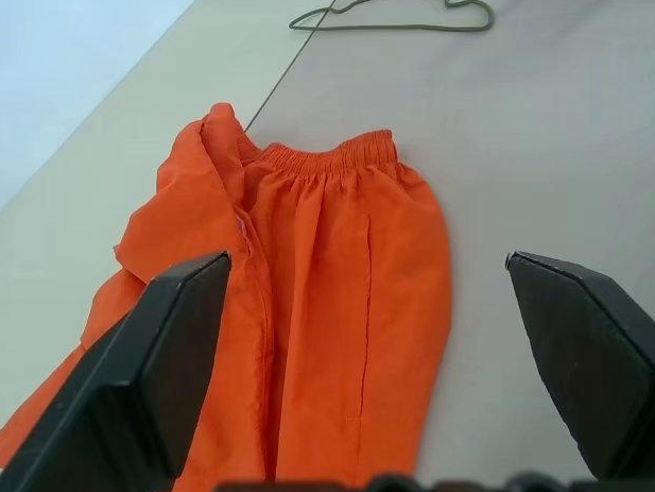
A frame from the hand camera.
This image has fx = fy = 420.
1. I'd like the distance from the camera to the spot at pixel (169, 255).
29.5 centimeters
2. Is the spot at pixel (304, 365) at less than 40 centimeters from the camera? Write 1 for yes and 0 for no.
1
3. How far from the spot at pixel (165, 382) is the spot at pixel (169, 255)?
24.5 centimeters
